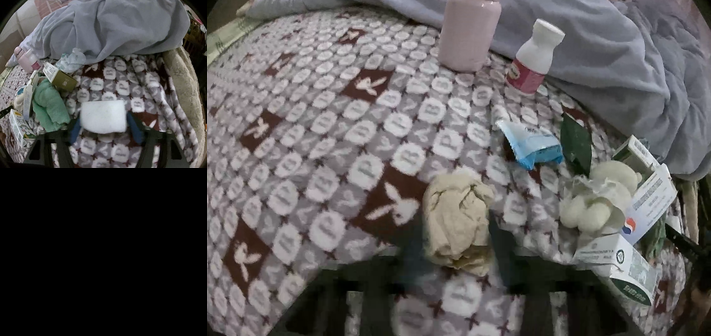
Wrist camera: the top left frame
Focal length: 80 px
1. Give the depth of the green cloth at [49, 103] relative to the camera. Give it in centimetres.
Approximately 10.6 centimetres.
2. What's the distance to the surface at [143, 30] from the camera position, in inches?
Estimated at 3.4 inches.
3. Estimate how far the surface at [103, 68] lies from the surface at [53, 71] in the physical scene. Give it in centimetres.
I get 9.9 centimetres.
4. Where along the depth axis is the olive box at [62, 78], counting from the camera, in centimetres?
It's 12.1 centimetres away.
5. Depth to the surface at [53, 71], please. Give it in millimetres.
Its depth is about 115 millimetres.
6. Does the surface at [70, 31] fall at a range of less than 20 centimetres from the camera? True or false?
true
